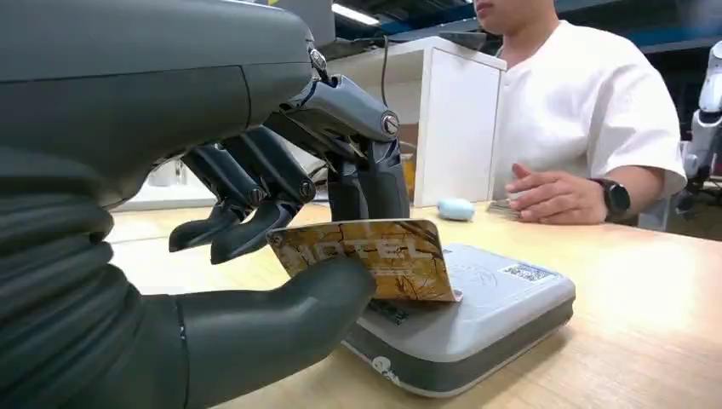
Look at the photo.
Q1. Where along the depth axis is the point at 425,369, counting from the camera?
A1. 139 millimetres.

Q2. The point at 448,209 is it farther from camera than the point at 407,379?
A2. Yes.

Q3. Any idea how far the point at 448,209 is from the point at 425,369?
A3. 390 millimetres.

